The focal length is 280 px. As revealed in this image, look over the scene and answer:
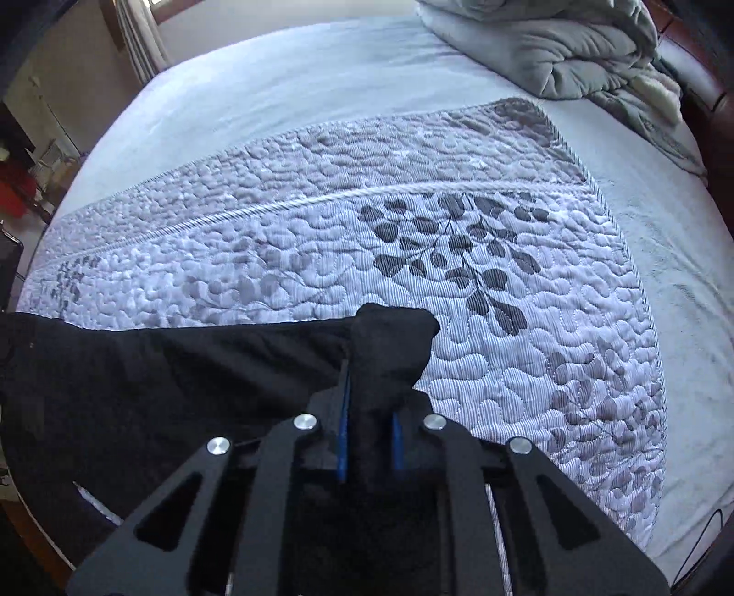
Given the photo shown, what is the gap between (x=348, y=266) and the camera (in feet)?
0.782

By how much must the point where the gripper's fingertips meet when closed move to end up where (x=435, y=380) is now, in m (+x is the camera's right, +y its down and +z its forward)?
(0.046, 0.020, 0.064)

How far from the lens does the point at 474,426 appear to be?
0.175 meters

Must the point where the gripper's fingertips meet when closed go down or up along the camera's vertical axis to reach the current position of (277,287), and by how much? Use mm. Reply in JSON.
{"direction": "up", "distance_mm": 49}

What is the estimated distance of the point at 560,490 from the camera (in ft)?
0.155

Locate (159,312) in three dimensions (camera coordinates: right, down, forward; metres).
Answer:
(-0.221, 0.012, 0.237)

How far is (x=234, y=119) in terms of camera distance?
39.8 centimetres

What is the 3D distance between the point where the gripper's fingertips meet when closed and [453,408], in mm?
89

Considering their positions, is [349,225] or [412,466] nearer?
[412,466]

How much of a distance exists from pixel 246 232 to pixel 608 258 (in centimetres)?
38.9

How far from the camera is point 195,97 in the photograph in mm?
476

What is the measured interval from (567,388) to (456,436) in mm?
169

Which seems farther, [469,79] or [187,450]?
[469,79]

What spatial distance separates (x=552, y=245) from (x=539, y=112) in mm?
222

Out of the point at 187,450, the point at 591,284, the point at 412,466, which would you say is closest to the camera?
the point at 412,466

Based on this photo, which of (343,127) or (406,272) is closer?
(406,272)

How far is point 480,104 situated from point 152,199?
1.806 ft

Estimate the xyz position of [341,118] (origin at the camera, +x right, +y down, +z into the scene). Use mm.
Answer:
(-43, -271, 353)

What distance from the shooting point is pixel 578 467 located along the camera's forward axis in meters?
0.151

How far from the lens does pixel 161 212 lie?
1.029 feet

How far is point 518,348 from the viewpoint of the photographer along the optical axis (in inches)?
7.58

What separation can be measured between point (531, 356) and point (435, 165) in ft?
0.746

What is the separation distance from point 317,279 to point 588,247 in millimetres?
276

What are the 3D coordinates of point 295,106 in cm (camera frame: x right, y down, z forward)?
(-12.7, -33.5, 38.8)

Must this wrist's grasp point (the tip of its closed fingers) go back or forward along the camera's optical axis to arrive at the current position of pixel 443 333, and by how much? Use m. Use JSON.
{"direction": "forward", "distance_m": 0.075}

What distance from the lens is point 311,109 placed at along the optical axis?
0.375 meters

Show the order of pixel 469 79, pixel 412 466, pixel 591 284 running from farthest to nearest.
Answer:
pixel 469 79
pixel 591 284
pixel 412 466
